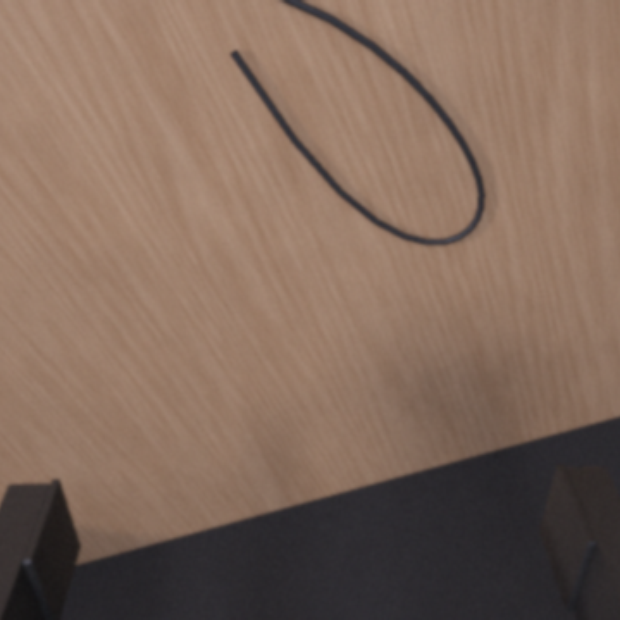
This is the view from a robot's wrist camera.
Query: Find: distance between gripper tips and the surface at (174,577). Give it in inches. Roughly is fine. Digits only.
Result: 13
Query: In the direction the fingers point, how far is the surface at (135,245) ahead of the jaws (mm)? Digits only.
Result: 192
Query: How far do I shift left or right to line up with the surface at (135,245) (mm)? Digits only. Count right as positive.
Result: -73
